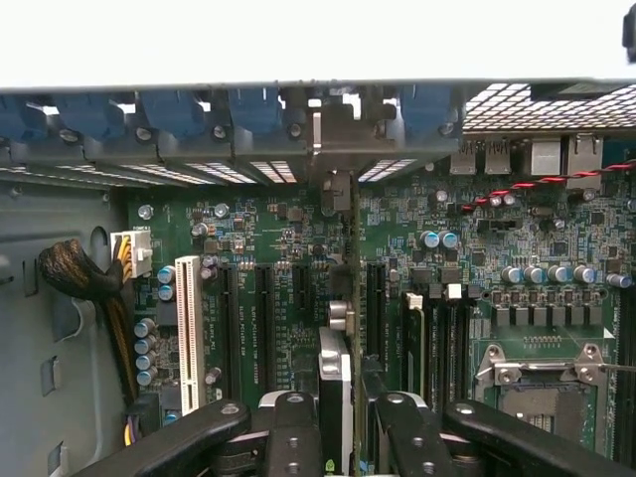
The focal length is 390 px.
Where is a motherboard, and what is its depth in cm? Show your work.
Location: (484, 303)
Edges: (143, 277), (619, 315)
Apparent span = √((619 − 143)² + (315 − 277)²) = 478 px
Actual span ≈ 27.0 cm
Distance from the camera = focal length × actual span ÷ apparent span = 390 × 27.0 ÷ 478 = 22.0 cm
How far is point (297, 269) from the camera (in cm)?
21.1
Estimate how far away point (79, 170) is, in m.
0.128
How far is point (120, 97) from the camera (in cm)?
9.7
